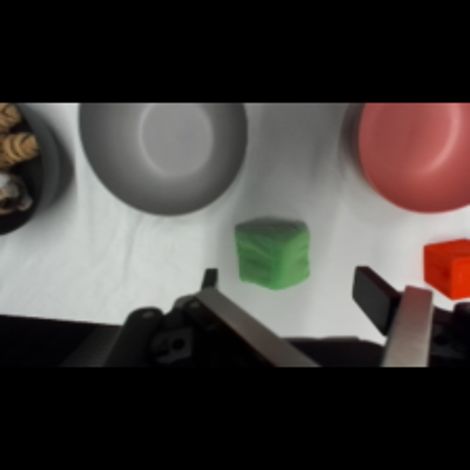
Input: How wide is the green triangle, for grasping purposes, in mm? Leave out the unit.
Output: 95
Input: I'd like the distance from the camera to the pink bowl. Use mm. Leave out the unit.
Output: 311
